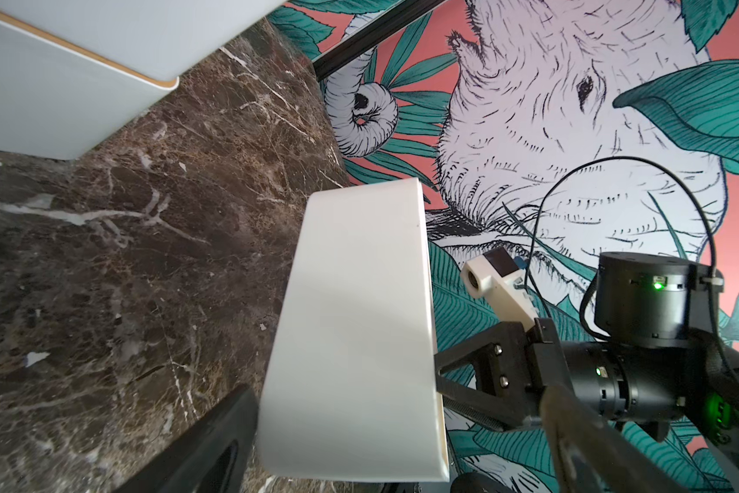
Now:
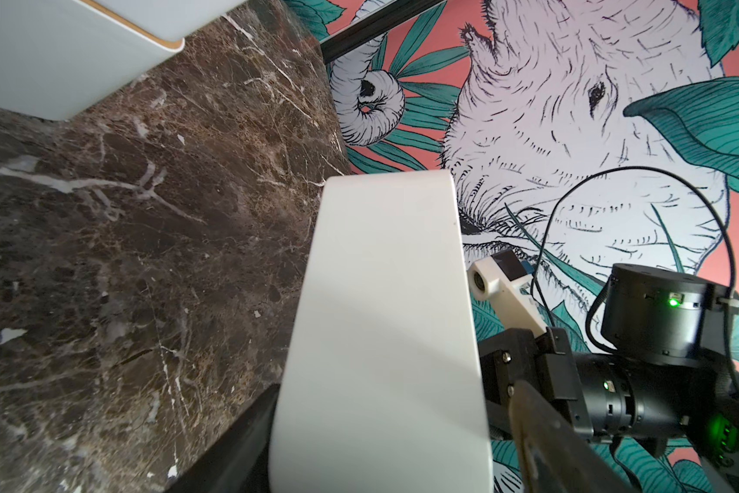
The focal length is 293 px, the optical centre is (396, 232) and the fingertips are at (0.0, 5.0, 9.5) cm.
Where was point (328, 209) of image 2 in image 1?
[309, 221]
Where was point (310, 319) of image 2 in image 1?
[294, 321]
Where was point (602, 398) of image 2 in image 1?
[595, 384]
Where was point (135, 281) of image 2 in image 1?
[146, 302]
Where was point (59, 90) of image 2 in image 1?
[68, 133]
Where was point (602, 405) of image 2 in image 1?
[594, 390]
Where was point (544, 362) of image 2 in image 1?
[533, 352]
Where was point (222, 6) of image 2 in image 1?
[214, 44]
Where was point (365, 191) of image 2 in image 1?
[343, 203]
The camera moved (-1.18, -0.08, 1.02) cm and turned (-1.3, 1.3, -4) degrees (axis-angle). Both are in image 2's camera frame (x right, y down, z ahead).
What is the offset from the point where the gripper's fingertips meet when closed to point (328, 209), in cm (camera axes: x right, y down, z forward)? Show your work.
Match in image 1: (309, 221)
Lens distortion: small
Without the rotation = (309, 221) rotated by (1.3, -1.3, 4) degrees = (303, 208)
Parallax in x = 303 - 328 = -25 px
Pixels from centre = 303 - 396 = -93 px
Depth = (focal length · move right - pixels from centre · move ahead) / parallax = (293 · (-1.18) - (-93) · 1.02) / (-25) = (-345.74 - (-94.86)) / (-25) = -250.88 / (-25) = 10.0 cm
Right of the camera = (x - centre x) · depth / focal length = (328 - 396) · 10.0 / 293 = -2.3 cm
Down from the camera = (y - centre y) · depth / focal length = (209 - 232) · 10.0 / 293 = -0.8 cm
Offset = (right, down, depth) - fingertips = (-2.3, -0.8, 10.0) - (0.0, 5.0, 9.5) = (-2.3, -5.8, 0.5) cm
If I closed now, would that point be between the fingertips? no
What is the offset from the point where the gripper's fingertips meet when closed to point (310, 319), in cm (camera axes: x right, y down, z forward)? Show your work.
Match in image 1: (294, 321)
Lens distortion: small
Without the rotation = (294, 321) rotated by (1.3, -1.3, 4) degrees = (281, 307)
Parallax in x = 281 - 310 = -29 px
Pixels from centre = 281 - 396 = -115 px
Depth = (focal length · move right - pixels from centre · move ahead) / parallax = (293 · (-1.18) - (-115) · 1.02) / (-29) = (-345.74 - (-117.3)) / (-29) = -228.44 / (-29) = 7.9 cm
Right of the camera = (x - centre x) · depth / focal length = (310 - 396) · 7.9 / 293 = -2.3 cm
Down from the camera = (y - centre y) · depth / focal length = (319 - 232) · 7.9 / 293 = 2.3 cm
Offset = (right, down, depth) - fingertips = (-2.3, 2.3, 7.9) - (0.0, 5.0, 9.5) = (-2.3, -2.7, -1.6) cm
If I closed now, would that point be between the fingertips? no
